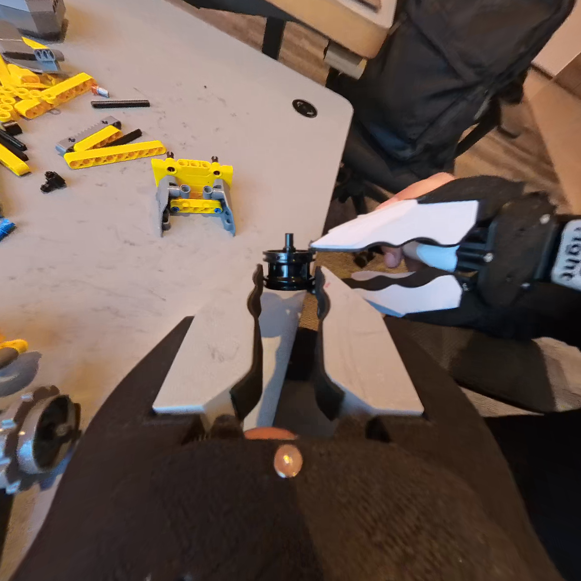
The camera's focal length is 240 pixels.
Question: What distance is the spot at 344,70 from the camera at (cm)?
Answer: Looks like 39.2cm.

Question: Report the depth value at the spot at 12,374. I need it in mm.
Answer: The depth is 128mm.

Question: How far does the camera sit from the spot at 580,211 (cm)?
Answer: It's roughly 228.7cm from the lens.

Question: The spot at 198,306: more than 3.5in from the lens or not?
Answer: yes

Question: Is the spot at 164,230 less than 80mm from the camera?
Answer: no

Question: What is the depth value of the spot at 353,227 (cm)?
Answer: Looks like 13.7cm.

